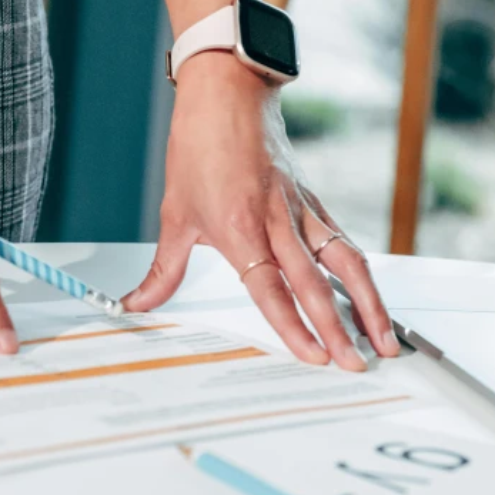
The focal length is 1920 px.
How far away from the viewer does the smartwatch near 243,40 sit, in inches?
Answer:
36.3 inches
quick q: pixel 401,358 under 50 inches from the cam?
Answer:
yes
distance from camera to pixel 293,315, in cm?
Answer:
85.0 centimetres
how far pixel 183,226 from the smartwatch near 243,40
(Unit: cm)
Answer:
9.4 centimetres
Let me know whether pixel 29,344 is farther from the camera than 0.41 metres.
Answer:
yes
